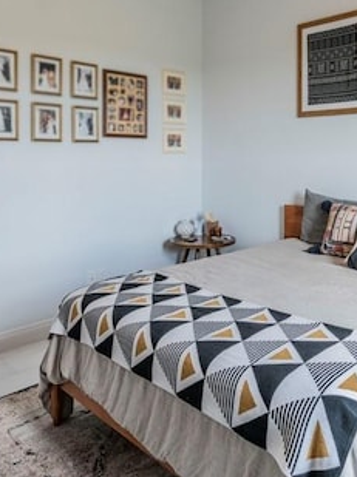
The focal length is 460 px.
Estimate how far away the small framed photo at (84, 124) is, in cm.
344.9
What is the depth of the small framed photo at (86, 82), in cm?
342.1
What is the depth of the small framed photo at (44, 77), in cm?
319.7
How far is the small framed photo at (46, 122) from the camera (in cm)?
322.1
